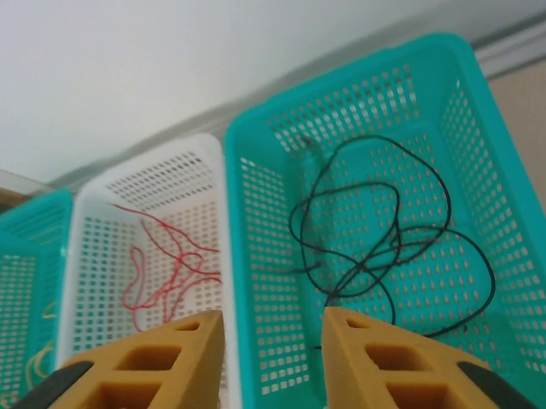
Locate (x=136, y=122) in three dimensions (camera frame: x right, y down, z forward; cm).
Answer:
(-20.6, -12.2, 51.0)

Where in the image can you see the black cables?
(393,247)

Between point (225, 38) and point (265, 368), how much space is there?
0.357 metres

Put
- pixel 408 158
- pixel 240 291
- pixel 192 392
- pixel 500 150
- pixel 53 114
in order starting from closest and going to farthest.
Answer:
pixel 192 392
pixel 500 150
pixel 240 291
pixel 408 158
pixel 53 114

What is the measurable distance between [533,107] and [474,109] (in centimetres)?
12.7

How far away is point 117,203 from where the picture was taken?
525 mm

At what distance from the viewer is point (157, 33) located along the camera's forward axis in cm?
36.7

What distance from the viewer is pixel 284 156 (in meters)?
0.448

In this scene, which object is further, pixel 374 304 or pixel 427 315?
pixel 374 304

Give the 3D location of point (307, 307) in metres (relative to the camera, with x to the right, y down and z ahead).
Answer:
(0.043, 0.124, 0.397)

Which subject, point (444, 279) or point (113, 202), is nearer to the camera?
point (444, 279)

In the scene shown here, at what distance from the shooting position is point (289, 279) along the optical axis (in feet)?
1.298

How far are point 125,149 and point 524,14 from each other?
23.43 inches

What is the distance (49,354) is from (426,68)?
0.713m

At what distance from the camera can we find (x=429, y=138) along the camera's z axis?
0.387m

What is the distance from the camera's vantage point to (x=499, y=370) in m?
0.302

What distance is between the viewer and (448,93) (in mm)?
335

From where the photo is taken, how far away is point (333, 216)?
417 millimetres
